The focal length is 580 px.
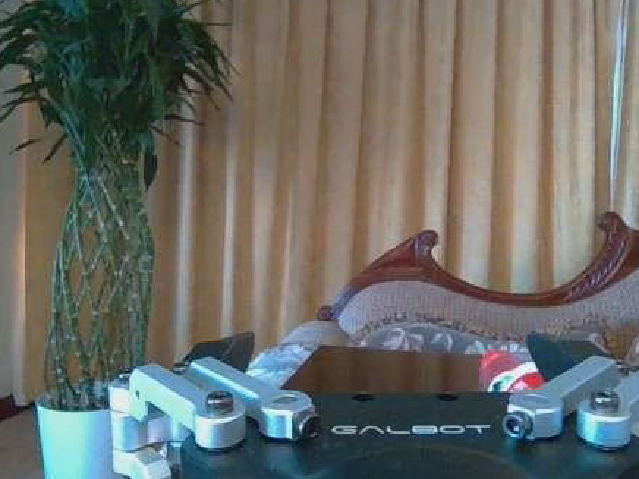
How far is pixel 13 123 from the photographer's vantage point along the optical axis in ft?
8.31

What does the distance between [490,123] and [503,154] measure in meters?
0.13

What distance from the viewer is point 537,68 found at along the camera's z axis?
218.6 centimetres

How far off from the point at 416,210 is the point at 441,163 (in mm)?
213

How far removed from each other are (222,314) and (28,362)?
36.74 inches

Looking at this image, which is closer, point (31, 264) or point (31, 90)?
point (31, 90)

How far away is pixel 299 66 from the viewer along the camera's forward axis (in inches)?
93.28

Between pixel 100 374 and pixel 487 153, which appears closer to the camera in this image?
pixel 100 374

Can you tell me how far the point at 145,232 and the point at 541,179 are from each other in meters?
1.48

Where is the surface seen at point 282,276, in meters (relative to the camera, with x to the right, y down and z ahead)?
(-0.152, 0.151, 2.448)

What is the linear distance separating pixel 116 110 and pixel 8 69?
3.397 feet

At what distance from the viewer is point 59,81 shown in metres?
1.75

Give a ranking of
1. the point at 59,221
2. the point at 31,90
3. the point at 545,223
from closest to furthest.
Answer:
the point at 31,90 → the point at 545,223 → the point at 59,221

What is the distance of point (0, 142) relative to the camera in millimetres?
2505

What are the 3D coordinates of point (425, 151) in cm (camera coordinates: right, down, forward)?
(43.0, -35.5, 228.8)

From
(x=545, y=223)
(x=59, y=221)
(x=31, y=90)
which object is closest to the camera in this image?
(x=31, y=90)

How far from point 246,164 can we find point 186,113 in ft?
1.10

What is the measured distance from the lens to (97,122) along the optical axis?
178.9 centimetres

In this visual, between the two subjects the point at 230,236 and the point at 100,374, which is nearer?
the point at 100,374

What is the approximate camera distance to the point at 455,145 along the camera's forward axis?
227.3 centimetres

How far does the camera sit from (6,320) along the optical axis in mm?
2602

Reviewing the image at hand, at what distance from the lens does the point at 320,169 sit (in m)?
2.38

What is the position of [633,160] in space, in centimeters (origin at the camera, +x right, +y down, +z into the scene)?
(121.0, -30.4, 211.4)
